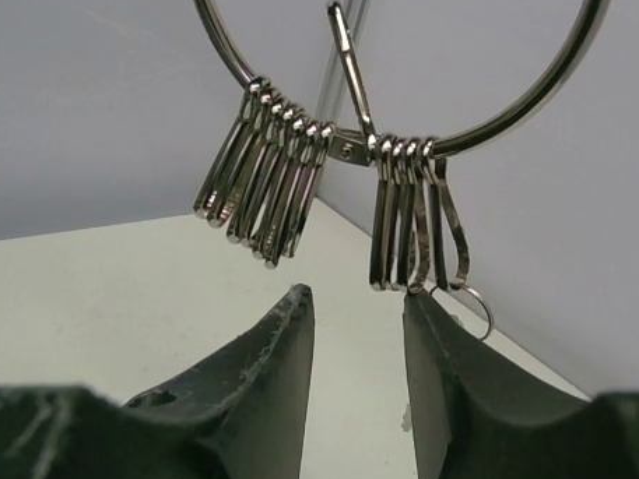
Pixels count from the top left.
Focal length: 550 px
Which object lies further away from the lens, the surface at x=526, y=182 or the surface at x=280, y=321?
the surface at x=526, y=182

Compared with the surface at x=526, y=194, is the surface at x=217, y=360 closer to the camera? Answer yes or no.
yes

Can you tell how far the surface at x=280, y=222 is from the camera in inches? A rough figure will do.
approx. 5 inches

Which sits closer to the camera, the surface at x=9, y=120 or the surface at x=59, y=366, in this frame?
the surface at x=59, y=366

how far the surface at x=59, y=366 from the surface at x=526, y=182
In inches, please. A rough figure will do.
approx. 22 inches

